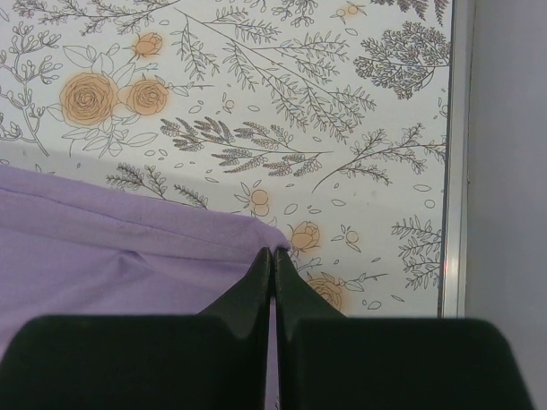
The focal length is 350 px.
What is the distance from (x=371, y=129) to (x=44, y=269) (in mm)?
225

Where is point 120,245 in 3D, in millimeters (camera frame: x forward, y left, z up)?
(206, 89, -24)

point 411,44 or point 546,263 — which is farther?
point 411,44

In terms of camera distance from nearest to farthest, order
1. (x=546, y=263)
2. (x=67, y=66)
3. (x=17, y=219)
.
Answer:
(x=546, y=263), (x=17, y=219), (x=67, y=66)

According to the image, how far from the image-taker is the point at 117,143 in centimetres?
23.5

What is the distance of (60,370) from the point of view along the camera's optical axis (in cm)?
3.1

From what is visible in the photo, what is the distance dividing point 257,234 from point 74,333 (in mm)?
150

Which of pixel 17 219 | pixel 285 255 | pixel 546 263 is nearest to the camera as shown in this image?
pixel 285 255

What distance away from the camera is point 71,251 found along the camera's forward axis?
0.21m

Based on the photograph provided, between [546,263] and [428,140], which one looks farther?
[428,140]

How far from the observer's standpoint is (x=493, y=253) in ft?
0.71

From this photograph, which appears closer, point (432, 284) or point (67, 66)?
point (432, 284)

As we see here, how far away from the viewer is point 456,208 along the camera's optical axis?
0.23m

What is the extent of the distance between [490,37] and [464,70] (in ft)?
0.10

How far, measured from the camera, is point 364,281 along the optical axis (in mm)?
217

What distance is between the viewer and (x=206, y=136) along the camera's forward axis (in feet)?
0.77

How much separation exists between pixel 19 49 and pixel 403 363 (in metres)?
0.31

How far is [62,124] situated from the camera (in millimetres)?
237

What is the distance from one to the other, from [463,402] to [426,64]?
0.26 meters

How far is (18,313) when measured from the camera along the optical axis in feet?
0.69

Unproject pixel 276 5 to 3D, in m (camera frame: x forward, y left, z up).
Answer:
(0.253, -0.002, 0.143)

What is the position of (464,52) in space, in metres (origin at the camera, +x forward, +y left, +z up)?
(0.248, -0.135, 0.109)

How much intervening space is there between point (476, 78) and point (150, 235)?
24.2cm
